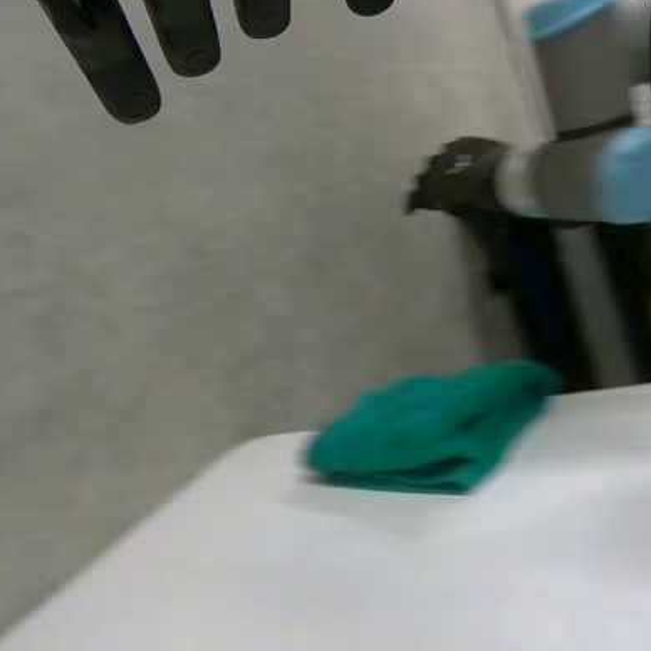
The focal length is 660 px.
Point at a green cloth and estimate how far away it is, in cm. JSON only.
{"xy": [430, 432], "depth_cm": 57.5}
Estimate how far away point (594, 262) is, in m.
1.646
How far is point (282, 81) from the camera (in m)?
1.207
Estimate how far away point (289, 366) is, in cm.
105.5
